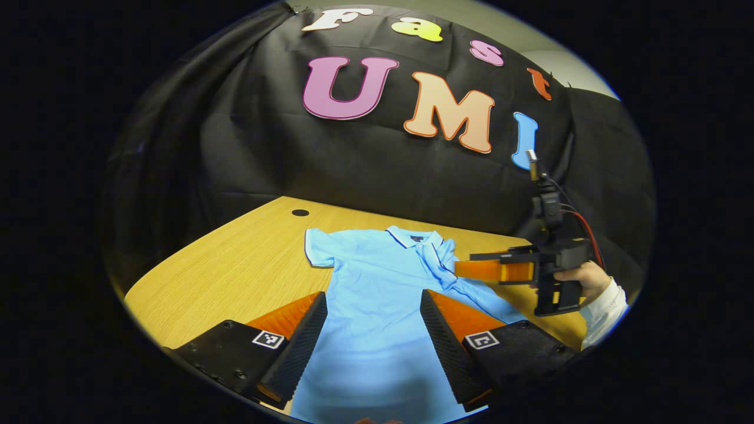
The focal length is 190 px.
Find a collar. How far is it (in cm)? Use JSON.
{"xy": [427, 237], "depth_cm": 51.6}
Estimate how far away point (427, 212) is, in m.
0.642
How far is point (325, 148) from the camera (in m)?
0.554
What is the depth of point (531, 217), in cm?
59.0
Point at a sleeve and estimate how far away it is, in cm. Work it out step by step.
Location: (323, 245)
Opposite edges: (304, 247), (343, 247)
Apparent size = 343 - 304 = 39 px
Physical size: about 8.1 cm
Depth = focal length * physical size / apparent size = 190 * 8.1 / 39 = 39.5 cm
